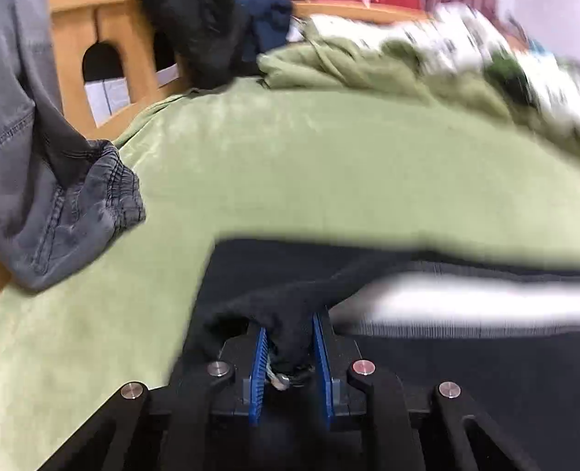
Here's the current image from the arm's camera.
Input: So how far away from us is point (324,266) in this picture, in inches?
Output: Roughly 8.9 inches from the viewpoint.
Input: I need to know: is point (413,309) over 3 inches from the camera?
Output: yes
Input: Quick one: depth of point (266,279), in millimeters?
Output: Around 217 millimeters.
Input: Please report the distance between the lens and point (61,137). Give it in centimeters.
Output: 25.9 centimeters or so.
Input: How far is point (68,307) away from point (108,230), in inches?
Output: It comes to 3.7 inches.
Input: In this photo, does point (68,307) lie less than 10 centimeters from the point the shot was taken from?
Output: no
